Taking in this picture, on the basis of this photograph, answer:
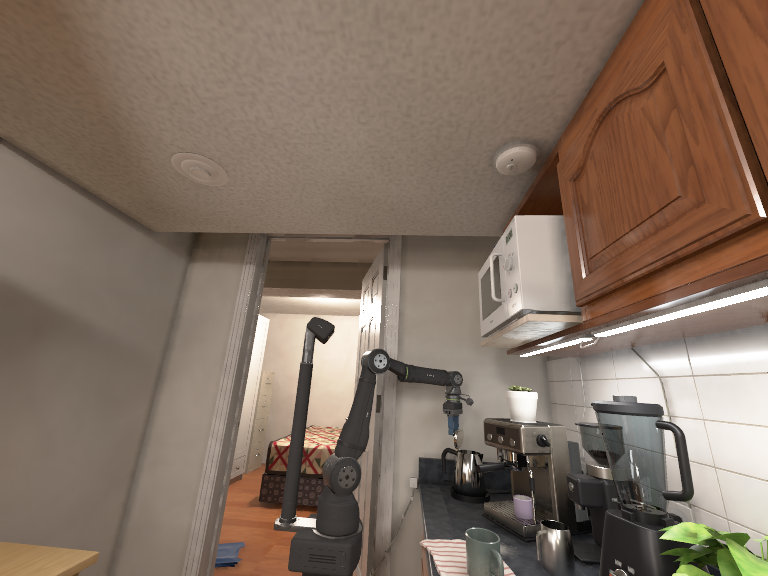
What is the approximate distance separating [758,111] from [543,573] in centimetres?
98.6

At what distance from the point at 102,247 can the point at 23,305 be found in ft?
1.175

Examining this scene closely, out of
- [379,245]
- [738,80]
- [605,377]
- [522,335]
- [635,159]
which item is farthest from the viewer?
[379,245]

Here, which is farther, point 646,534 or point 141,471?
point 141,471

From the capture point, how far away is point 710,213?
16.27 inches

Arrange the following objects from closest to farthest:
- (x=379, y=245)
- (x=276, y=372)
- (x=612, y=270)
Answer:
1. (x=612, y=270)
2. (x=379, y=245)
3. (x=276, y=372)

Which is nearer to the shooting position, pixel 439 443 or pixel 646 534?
pixel 646 534

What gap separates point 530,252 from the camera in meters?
0.830

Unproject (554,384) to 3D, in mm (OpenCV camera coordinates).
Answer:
(803, 454, 1469)

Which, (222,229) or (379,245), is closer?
(222,229)

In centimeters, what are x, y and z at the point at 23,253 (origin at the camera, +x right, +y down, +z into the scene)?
(-123.4, -11.8, 106.8)

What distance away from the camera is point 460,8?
600mm

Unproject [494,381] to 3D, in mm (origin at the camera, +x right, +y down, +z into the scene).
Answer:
(550, 465, 1552)

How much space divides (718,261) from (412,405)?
131.8 cm

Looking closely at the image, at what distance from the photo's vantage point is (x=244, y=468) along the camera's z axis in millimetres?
3841

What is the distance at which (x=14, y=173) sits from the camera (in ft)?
3.404

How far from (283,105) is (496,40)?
0.535 meters

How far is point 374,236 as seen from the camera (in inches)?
74.91

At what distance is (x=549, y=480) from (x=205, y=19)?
1.519m

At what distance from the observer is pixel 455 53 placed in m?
0.681

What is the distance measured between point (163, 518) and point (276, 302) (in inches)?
128.88

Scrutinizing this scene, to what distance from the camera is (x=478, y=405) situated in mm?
1524

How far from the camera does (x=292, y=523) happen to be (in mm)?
1086
